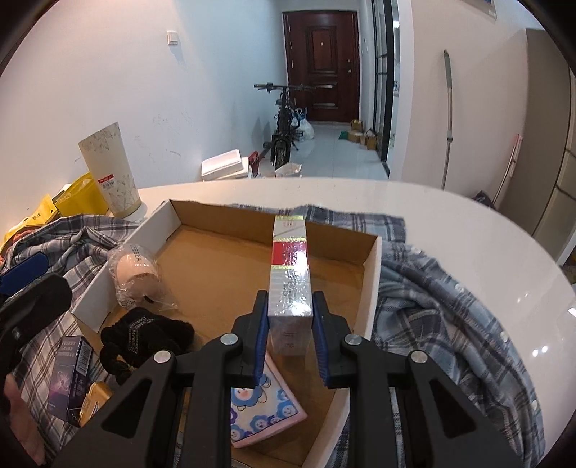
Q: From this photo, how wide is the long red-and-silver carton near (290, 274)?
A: ~2.3 cm
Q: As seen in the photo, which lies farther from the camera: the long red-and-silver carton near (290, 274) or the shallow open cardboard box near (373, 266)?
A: the shallow open cardboard box
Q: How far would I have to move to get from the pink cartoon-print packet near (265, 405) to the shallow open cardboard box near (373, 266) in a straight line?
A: ~12.1 cm
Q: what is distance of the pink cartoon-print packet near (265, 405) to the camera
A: ~10.3 cm
